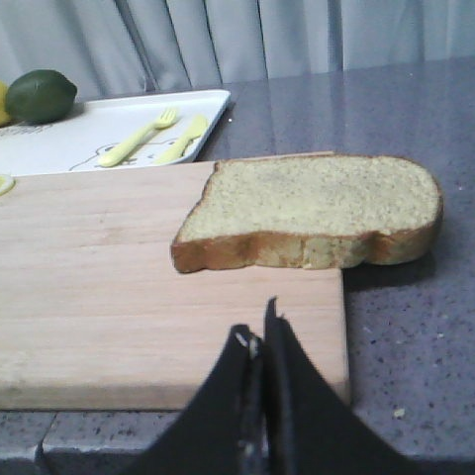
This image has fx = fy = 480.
Sideways move to line up with the bread, please. Say it as you would aloud.
Answer: three centimetres to the right
how far is the bread in front of gripper along the direction its pointing
Say it as you would aloud.
Answer: sixteen centimetres
